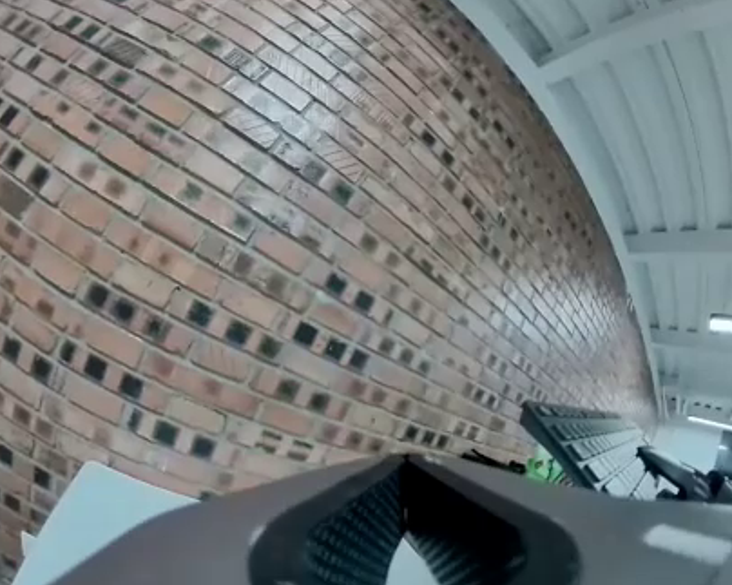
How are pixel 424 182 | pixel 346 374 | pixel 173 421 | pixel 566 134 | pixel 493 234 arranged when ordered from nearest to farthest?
pixel 173 421, pixel 346 374, pixel 424 182, pixel 493 234, pixel 566 134

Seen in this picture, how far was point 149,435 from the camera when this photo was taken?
1.381ft

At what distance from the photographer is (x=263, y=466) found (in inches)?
20.19

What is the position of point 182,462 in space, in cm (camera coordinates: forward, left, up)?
(44.2, 38.3, -33.1)

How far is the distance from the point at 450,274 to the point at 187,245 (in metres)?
0.63

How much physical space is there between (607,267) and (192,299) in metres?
2.01

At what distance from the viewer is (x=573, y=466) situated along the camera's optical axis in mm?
144

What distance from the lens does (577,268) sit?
3.654 ft

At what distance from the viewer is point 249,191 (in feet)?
1.71

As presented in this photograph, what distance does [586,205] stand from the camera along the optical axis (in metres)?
1.18

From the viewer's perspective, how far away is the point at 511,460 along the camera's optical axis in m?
0.89

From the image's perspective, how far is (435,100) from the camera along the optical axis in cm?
72.9

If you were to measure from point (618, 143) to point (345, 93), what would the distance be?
5.757 feet

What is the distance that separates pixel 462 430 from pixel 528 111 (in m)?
1.30

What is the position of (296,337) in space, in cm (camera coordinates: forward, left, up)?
(55.7, 14.6, -9.2)

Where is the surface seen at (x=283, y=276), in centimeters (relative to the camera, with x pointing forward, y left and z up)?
(54.9, 16.6, 3.4)

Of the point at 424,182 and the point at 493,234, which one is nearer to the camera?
the point at 424,182

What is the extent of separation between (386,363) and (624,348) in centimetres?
216.5

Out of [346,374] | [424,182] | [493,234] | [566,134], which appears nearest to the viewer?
[346,374]

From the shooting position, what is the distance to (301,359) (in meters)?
0.56

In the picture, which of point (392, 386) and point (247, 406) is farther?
point (392, 386)

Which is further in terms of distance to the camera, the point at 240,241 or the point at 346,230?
the point at 346,230

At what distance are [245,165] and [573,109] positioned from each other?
1.74 meters
